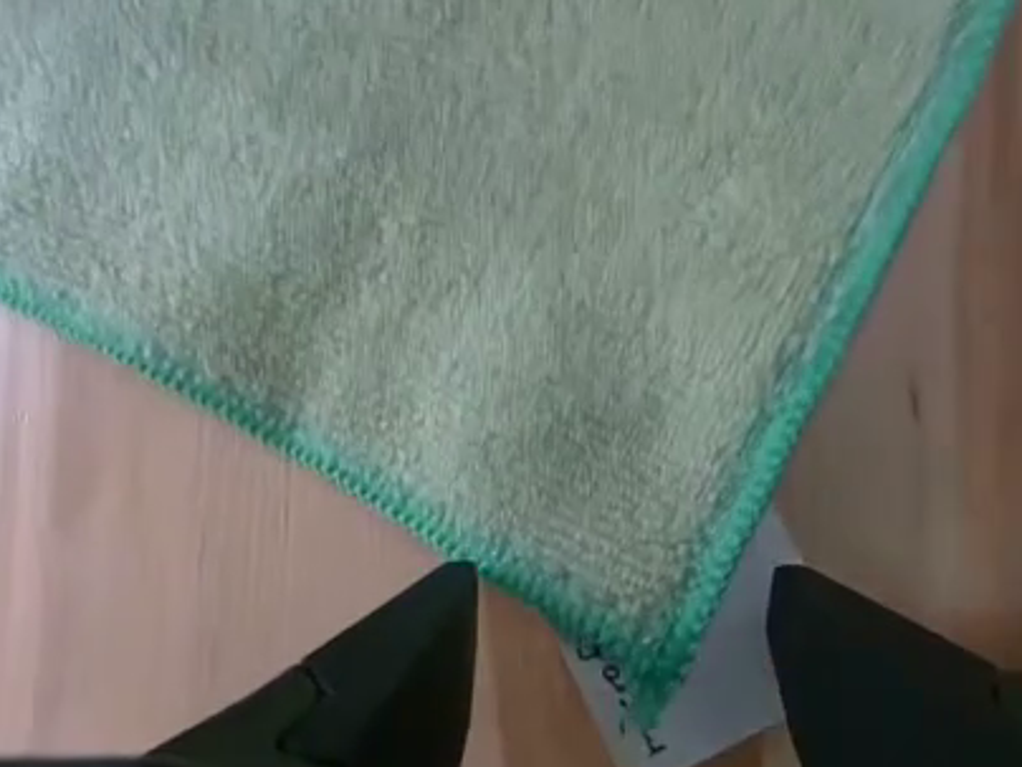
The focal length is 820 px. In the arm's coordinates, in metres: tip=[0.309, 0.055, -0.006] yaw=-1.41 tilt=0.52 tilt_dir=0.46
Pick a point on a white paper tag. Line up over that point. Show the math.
White paper tag: at (724, 707)
Going straight down, the gripper lands at: (644, 606)
Error right in the picture ≈ 0.011 m
Error up in the picture ≈ -0.014 m
Picture right, in the arm's axes = (cos(yaw), sin(yaw)) = (cos(-1.41), sin(-1.41)) = (0.160, -0.987)
Picture up, in the arm's axes = (-sin(yaw), cos(yaw)) = (0.987, 0.160)
Move = error right × picture right + error up × picture up = 0.011 × (0.160, -0.987) + (-0.014) × (0.987, 0.160) = (-0.012, -0.013) m
Target = tip + move = (0.309, 0.055) + (-0.012, -0.013) = (0.297, 0.042) m
Distance to move = √((-0.012)² + (-0.013)²) = 0.018 m
Lined up before moving (within 0.02 m)? 0.018 < 0.02, so yes
